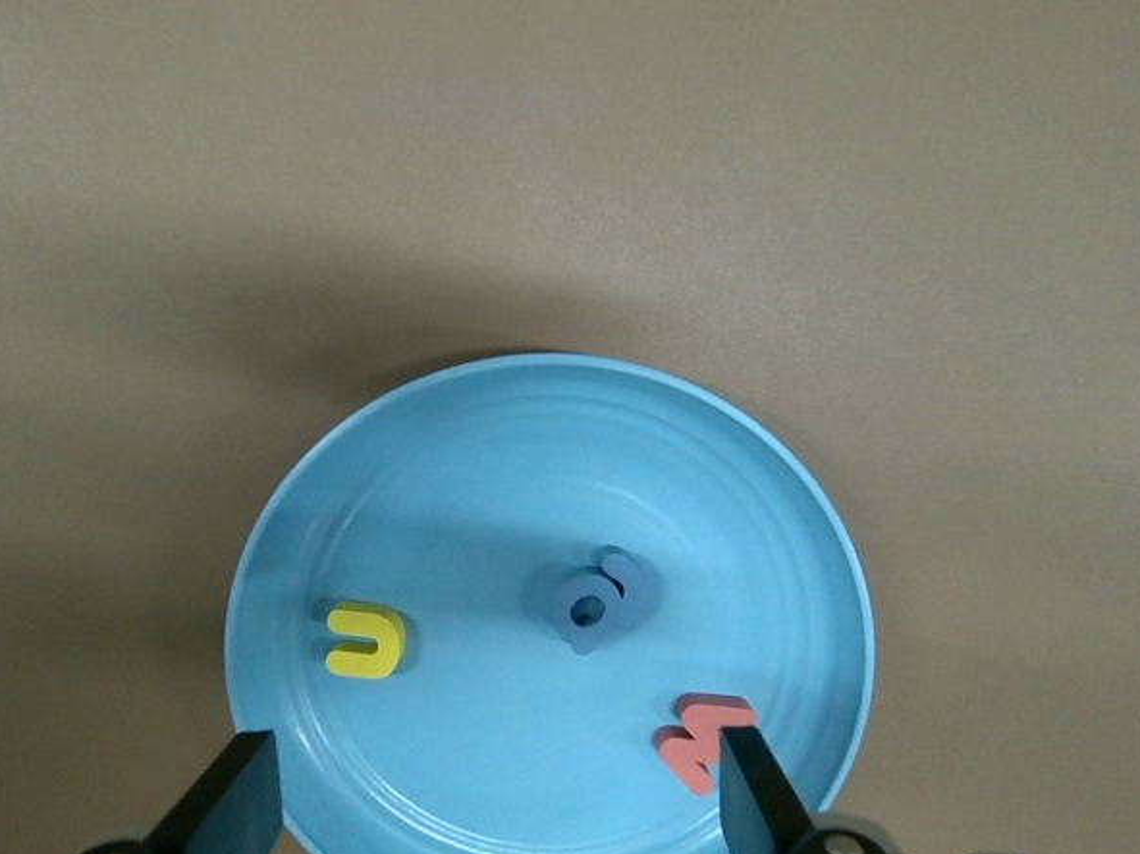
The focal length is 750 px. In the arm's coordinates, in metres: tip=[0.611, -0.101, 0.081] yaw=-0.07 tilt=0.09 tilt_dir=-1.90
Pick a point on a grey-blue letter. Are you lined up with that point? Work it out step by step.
Grey-blue letter: at (598, 600)
Where the gripper would land: (519, 600)
Gap right in the picture: about 0.026 m
Gap up in the picture: about 0.001 m
Picture right, in the arm's axes = (cos(yaw), sin(yaw)) = (cos(-0.07), sin(-0.07)) = (0.998, -0.070)
Picture up, in the arm's axes = (-sin(yaw), cos(yaw)) = (0.070, 0.998)
Move = gap right * picture right + gap up * picture up = 0.026 * (0.998, -0.070) + 0.001 * (0.070, 0.998) = (0.026, -0.001) m
Target = tip + move = (0.611, -0.101) + (0.026, -0.001) = (0.637, -0.102) m
Distance to move = sqrt(0.026^2 + (-0.001)^2) = 0.026 m
Lined up (within 0.02 m)? 0.026 >= 0.02, so no
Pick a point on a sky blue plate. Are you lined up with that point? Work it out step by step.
Sky blue plate: at (546, 446)
Where the gripper would land: (519, 600)
Gap right in the picture: about 0.009 m
Gap up in the picture: about 0.052 m
Picture right, in the arm's axes = (cos(yaw), sin(yaw)) = (cos(-0.07), sin(-0.07)) = (0.998, -0.070)
Picture up, in the arm's axes = (-sin(yaw), cos(yaw)) = (0.070, 0.998)
Move = gap right * picture right + gap up * picture up = 0.009 * (0.998, -0.070) + 0.052 * (0.070, 0.998) = (0.013, 0.051) m
Target = tip + move = (0.611, -0.101) + (0.013, 0.051) = (0.624, -0.050) m
Distance to move = sqrt(0.013^2 + 0.051^2) = 0.053 m
Lined up (within 0.02 m)? 0.053 >= 0.02, so no
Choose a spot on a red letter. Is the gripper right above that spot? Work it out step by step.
Red letter: at (705, 735)
Where the gripper would land: (519, 600)
Gap right in the picture: about 0.061 m
Gap up in the picture: about -0.046 m
Picture right, in the arm's axes = (cos(yaw), sin(yaw)) = (cos(-0.07), sin(-0.07)) = (0.998, -0.070)
Picture up, in the arm's axes = (-sin(yaw), cos(yaw)) = (0.070, 0.998)
Move = gap right * picture right + gap up * picture up = 0.061 * (0.998, -0.070) + (-0.046) * (0.070, 0.998) = (0.058, -0.050) m
Target = tip + move = (0.611, -0.101) + (0.058, -0.050) = (0.669, -0.151) m
Distance to move = sqrt(0.058^2 + (-0.050)^2) = 0.077 m
Lined up (within 0.02 m)? 0.077 >= 0.02, so no
